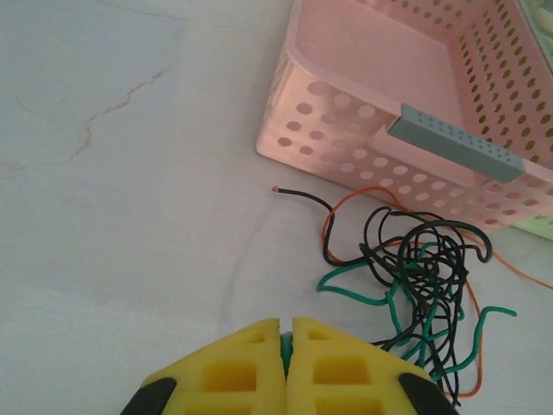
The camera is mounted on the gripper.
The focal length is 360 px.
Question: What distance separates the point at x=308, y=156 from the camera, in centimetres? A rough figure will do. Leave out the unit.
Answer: 23

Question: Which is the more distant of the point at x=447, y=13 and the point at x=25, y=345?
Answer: point at x=447, y=13

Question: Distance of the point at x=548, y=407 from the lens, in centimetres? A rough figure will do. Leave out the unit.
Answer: 22

